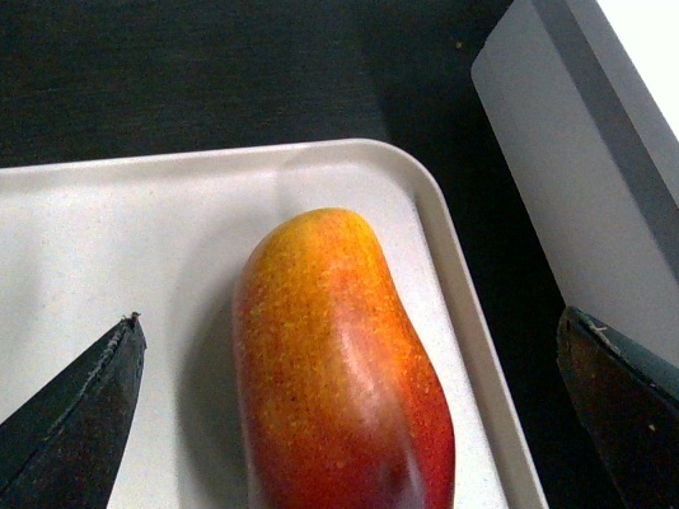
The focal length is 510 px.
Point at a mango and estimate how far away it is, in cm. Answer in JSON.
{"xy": [336, 363], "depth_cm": 12.8}
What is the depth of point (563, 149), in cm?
18.2
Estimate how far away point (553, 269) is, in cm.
19.6
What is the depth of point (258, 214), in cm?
21.0
